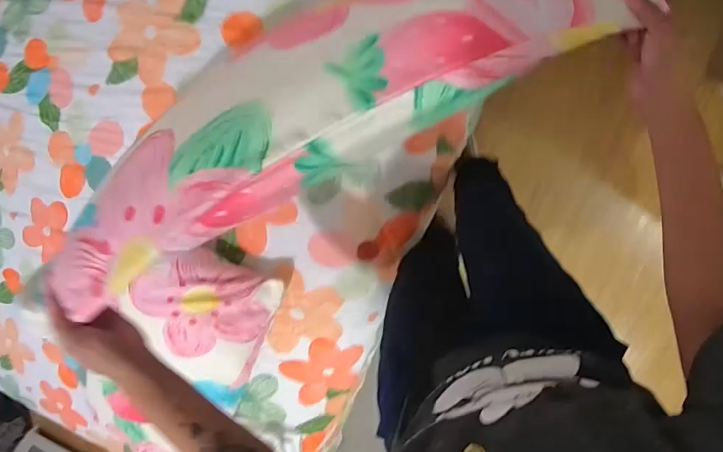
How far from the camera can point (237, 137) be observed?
35.5 cm

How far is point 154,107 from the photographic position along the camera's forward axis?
774mm

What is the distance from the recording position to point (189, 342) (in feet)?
2.511

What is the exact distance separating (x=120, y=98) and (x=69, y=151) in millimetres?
172

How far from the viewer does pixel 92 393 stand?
934 mm

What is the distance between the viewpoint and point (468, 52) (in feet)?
1.064

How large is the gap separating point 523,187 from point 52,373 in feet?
4.812

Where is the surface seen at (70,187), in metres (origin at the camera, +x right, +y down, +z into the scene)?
(-0.636, -0.102, 0.835)

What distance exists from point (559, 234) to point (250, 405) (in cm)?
99.6

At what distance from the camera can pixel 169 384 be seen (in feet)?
1.286

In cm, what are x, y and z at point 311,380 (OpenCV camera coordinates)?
(-11.0, 32.1, 91.2)

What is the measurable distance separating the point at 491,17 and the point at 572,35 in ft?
0.214

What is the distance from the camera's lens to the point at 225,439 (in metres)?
0.384

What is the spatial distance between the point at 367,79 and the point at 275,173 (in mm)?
102

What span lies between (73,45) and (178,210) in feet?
2.268

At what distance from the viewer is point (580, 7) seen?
0.998 ft

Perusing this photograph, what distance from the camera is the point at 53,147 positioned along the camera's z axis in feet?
2.676

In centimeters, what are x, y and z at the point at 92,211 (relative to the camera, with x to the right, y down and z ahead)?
(-26.7, -2.1, 39.1)
